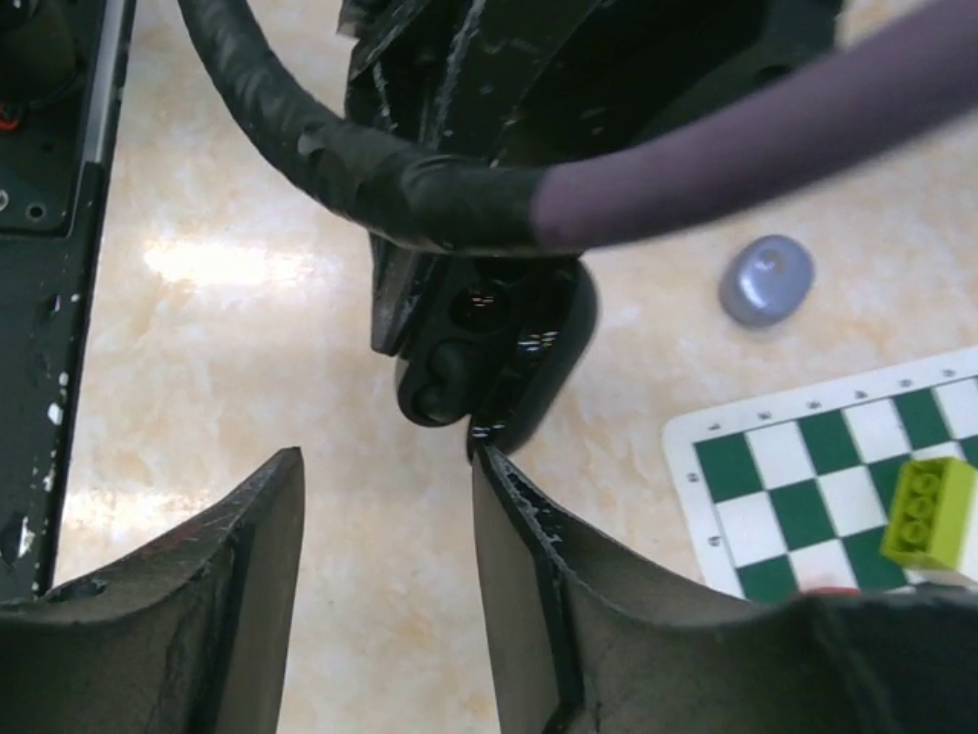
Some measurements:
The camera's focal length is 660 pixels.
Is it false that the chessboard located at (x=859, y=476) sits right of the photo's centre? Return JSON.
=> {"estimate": "no"}
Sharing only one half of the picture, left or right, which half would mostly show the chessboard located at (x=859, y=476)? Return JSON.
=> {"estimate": "right"}
